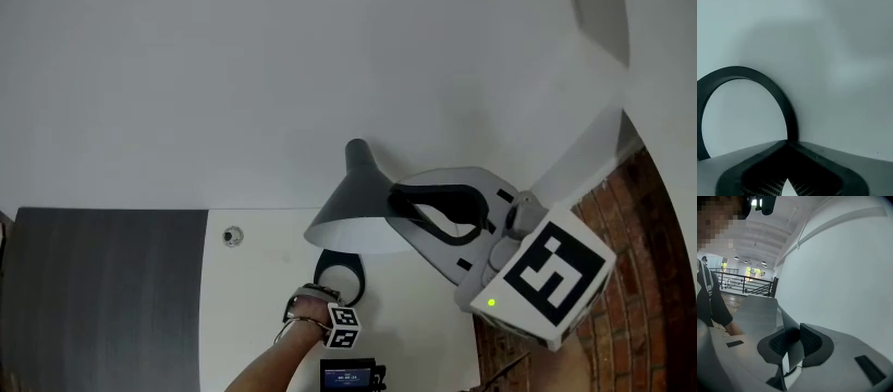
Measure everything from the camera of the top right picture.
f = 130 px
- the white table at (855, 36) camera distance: 10.2 centimetres
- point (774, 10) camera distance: 11.9 centimetres
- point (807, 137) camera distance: 11.3 centimetres
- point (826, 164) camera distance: 7.4 centimetres
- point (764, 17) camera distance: 12.1 centimetres
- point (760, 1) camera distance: 12.3 centimetres
